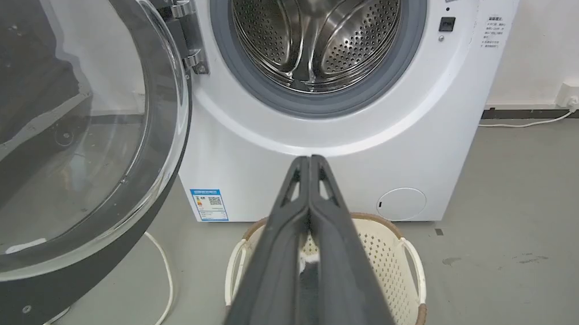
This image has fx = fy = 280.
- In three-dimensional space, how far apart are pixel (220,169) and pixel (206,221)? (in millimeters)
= 187
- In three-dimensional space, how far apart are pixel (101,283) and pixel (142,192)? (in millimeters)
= 466
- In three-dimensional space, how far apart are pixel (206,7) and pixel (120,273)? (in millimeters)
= 603
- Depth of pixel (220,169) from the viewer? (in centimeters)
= 61.1
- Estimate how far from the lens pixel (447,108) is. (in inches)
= 18.5
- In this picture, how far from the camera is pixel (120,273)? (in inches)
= 26.3
